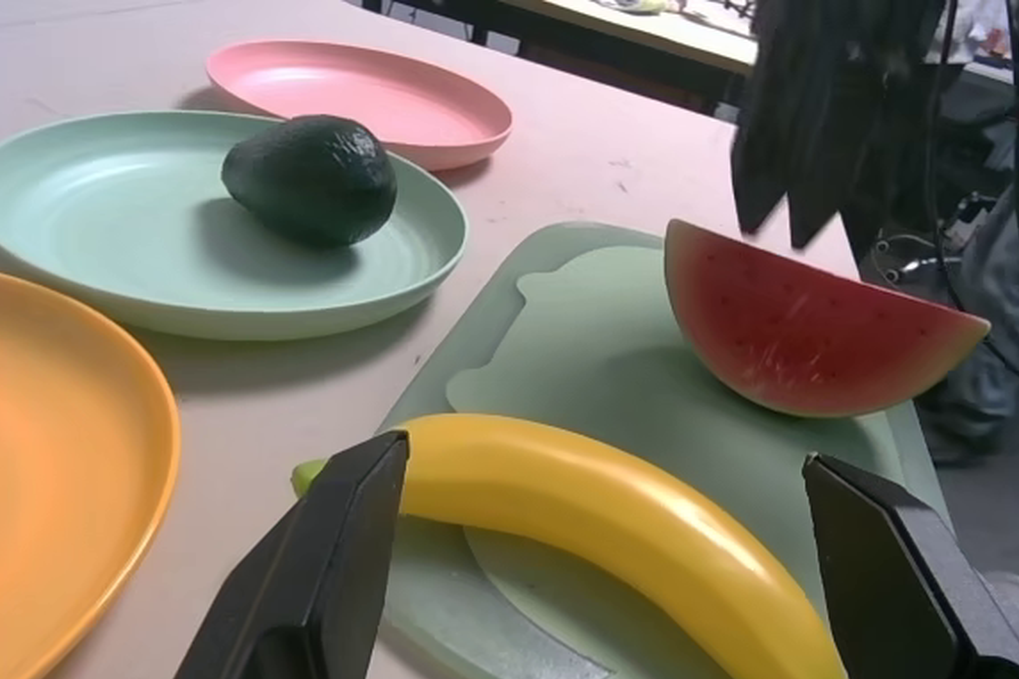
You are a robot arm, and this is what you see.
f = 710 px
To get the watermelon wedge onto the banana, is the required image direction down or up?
Down
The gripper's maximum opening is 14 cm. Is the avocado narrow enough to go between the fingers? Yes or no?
Yes
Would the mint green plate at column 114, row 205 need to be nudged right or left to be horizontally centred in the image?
Right
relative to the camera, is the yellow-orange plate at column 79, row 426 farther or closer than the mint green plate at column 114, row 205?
Closer
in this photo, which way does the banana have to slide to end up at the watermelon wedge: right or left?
Right
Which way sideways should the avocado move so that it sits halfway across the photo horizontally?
Right
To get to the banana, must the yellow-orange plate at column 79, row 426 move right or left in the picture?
Right
